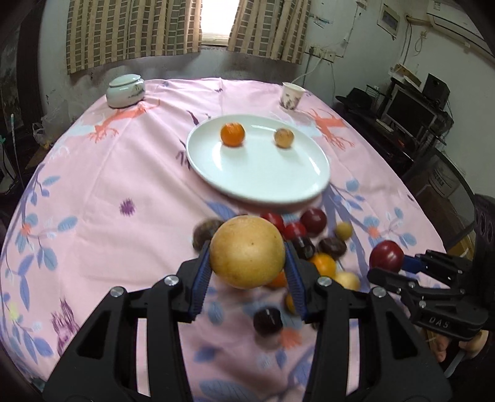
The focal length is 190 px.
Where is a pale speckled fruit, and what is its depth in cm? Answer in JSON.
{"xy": [246, 247], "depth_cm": 10.3}
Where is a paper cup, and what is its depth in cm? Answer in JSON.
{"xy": [293, 92], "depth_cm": 48.9}
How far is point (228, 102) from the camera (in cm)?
51.8
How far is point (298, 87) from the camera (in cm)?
51.5
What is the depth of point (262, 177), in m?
0.310
